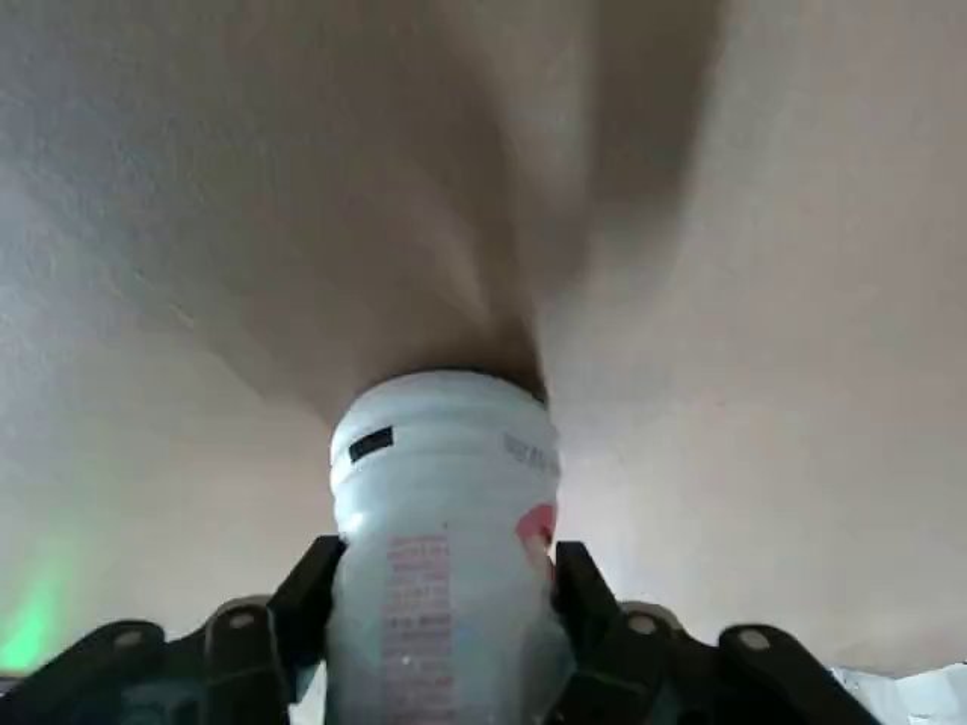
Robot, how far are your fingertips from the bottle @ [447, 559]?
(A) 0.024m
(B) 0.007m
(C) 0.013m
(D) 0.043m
(D) 0.043m
